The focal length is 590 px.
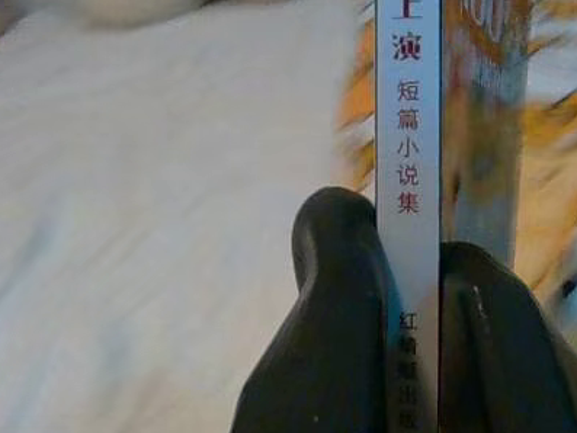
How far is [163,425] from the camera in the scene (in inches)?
13.44

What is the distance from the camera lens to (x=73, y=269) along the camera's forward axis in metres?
0.49

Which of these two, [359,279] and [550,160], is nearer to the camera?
[359,279]

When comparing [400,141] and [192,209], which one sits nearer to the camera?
[400,141]

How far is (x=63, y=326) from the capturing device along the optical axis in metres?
0.43

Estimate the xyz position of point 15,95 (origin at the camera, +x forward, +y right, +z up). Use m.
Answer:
(0.925, -0.401, 0.180)

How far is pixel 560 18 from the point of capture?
75.2 cm

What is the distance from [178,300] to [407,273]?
0.36m

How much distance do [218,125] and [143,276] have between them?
273 millimetres

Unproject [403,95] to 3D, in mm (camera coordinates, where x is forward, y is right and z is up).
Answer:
(77, 15, 16)

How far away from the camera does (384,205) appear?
8.1cm

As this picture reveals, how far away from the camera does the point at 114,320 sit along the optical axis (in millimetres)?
425

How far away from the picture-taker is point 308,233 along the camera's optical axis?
0.289 feet

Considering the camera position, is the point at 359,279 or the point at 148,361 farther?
the point at 148,361

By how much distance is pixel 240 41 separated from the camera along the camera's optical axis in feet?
3.13

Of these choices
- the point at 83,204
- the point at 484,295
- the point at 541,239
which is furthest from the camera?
the point at 83,204

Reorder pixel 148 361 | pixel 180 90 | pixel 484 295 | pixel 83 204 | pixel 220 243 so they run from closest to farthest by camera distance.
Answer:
pixel 484 295 < pixel 148 361 < pixel 220 243 < pixel 83 204 < pixel 180 90

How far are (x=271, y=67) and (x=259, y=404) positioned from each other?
0.79m

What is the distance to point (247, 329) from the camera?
38.8 cm

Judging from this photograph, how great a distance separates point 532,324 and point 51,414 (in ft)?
1.16

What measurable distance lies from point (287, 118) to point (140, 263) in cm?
26.3

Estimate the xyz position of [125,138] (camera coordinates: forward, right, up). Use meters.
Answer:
(0.707, -0.185, 0.089)

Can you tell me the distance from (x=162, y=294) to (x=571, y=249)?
0.28 metres
